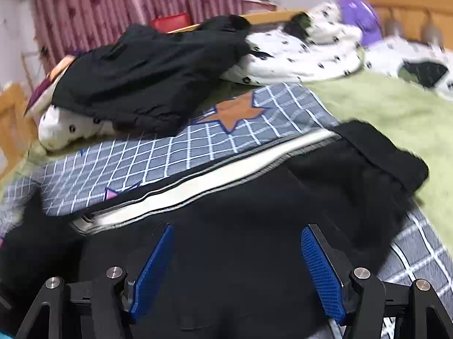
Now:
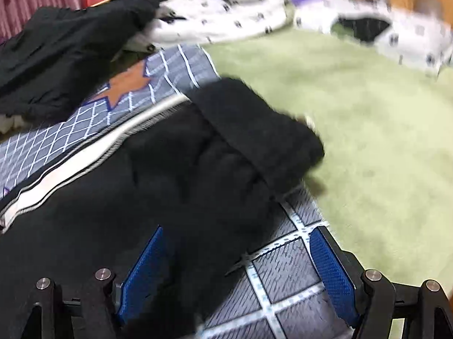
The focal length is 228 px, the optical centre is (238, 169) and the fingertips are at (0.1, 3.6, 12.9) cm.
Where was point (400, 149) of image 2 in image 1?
out of view
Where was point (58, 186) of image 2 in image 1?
[207, 192]
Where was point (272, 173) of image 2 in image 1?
[410, 187]
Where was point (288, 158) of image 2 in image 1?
[415, 177]
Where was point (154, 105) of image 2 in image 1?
[304, 135]
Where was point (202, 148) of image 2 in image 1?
[360, 169]
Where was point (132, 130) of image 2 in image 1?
[293, 152]
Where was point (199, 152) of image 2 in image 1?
[358, 171]
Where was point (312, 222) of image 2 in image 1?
[422, 221]
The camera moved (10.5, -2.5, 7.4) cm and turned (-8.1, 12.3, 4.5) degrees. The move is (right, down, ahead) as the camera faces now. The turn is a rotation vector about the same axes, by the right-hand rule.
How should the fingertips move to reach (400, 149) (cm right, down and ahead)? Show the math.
Same point in image 1: out of view, so can't triangulate
Estimated depth: about 19.3 cm
Right of the camera: about 16.9 cm
Down from the camera: about -2.0 cm
From the fingertips = (right, down, depth) - fingertips = (16.9, -2.0, 19.3) - (0.1, 3.6, 12.9) = (16.8, -5.6, 6.4) cm
Would closing now pinch that exact spot? no
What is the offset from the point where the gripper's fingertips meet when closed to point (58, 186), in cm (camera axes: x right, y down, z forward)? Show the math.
Same point in image 1: (207, 192)
Lens distortion: too large to triangulate
Estimated depth: about 19.5 cm
Right of the camera: about -19.9 cm
Down from the camera: about 2.0 cm
From the fingertips = (right, down, depth) - fingertips = (-19.9, 2.0, 19.5) - (0.1, 3.6, 12.9) = (-20.0, -1.6, 6.6) cm
Would closing now pinch that exact spot? no
